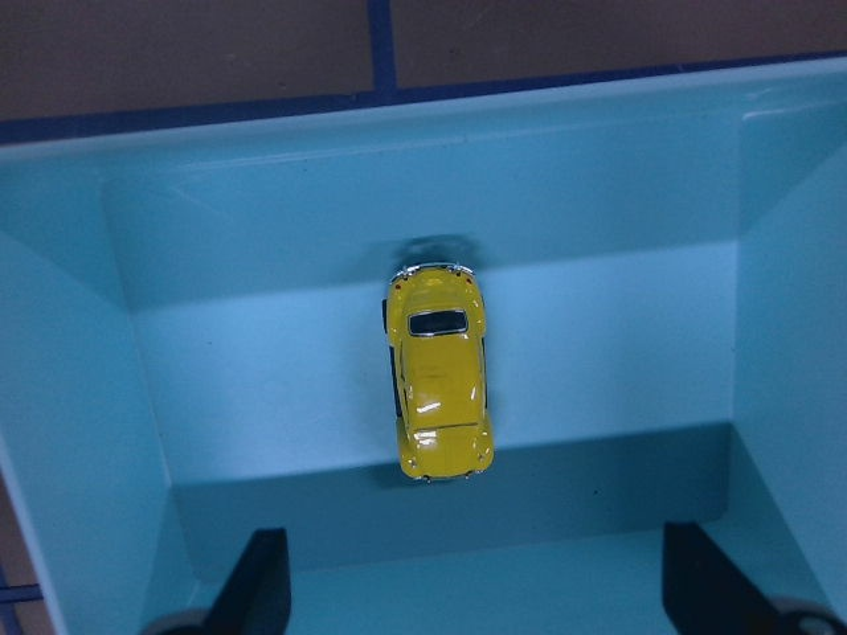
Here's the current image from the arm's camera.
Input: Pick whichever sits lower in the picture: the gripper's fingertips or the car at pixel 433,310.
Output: The gripper's fingertips
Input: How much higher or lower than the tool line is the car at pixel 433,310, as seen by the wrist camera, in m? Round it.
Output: Up by 0.05 meters
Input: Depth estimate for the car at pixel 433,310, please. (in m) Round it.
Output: About 0.27 meters
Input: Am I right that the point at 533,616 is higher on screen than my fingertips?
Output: No
